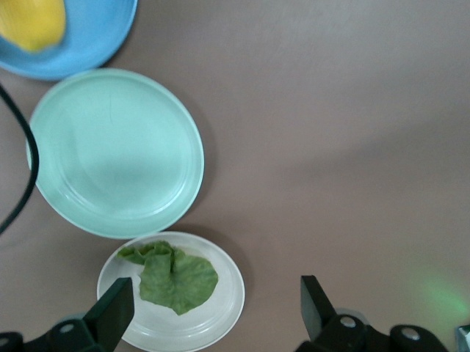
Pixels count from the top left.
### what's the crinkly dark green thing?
it looks like a leaf of lettuce.

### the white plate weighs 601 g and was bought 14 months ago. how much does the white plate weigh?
601 g

### What's the actual width across the green plate @ <117, 154>? I need it in centimeters. Return JSON.
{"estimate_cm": 19.1}

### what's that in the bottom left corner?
it's a black finger of the gripper.

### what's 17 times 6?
102

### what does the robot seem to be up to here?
moving food between plates

